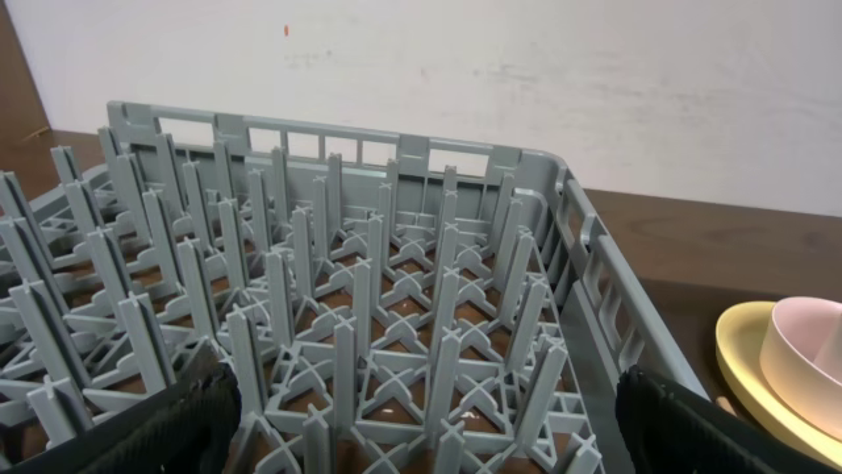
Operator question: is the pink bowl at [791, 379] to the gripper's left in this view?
no
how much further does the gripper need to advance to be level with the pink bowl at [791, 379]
15.6 centimeters
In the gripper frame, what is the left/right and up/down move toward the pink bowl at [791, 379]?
right 26.1 centimeters, down 15.0 centimeters
